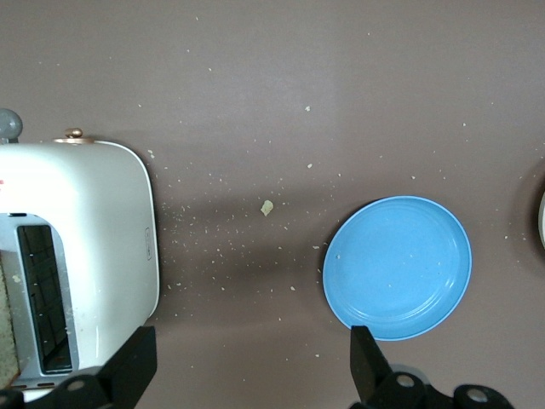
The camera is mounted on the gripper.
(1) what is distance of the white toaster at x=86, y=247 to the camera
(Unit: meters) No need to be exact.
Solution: The camera is 0.26 m from the white toaster at x=86, y=247.
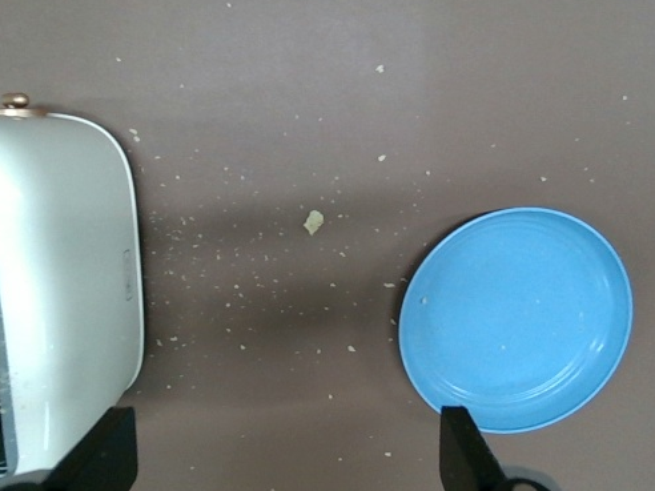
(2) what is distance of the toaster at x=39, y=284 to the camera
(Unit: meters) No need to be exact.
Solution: The camera is 0.26 m from the toaster at x=39, y=284.
